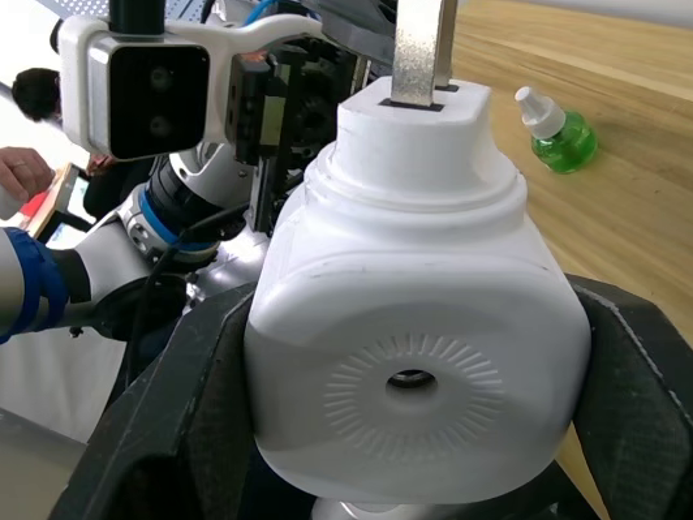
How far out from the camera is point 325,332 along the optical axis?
7.5 centimetres

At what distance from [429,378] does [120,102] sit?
0.463ft

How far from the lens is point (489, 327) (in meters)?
0.075

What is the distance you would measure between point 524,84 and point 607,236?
21.5cm

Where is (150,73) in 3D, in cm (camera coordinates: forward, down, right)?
(16.9, -6.2, -6.5)

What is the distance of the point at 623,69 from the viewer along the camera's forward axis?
1.343 feet

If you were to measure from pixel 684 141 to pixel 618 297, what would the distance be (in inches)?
13.25

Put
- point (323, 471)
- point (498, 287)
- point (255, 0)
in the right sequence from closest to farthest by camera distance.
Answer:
point (498, 287)
point (323, 471)
point (255, 0)

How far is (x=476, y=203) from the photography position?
0.075 m

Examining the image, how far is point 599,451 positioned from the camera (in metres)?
0.079

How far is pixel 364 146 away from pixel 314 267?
0.062 feet

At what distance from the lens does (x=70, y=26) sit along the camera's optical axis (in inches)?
6.60

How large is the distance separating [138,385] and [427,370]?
0.042 metres

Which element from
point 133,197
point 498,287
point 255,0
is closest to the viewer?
point 498,287

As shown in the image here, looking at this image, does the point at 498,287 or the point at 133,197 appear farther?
the point at 133,197

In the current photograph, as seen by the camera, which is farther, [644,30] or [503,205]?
[644,30]

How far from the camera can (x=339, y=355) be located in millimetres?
78

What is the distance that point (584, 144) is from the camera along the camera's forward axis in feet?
1.253

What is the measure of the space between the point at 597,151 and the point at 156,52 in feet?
1.134

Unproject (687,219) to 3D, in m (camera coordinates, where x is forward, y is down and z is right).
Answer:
(0.316, -0.026, 0.219)

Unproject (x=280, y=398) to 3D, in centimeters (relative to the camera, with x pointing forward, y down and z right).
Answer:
(8.3, 2.2, -1.1)

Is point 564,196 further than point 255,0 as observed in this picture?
Yes

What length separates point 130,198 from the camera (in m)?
0.349
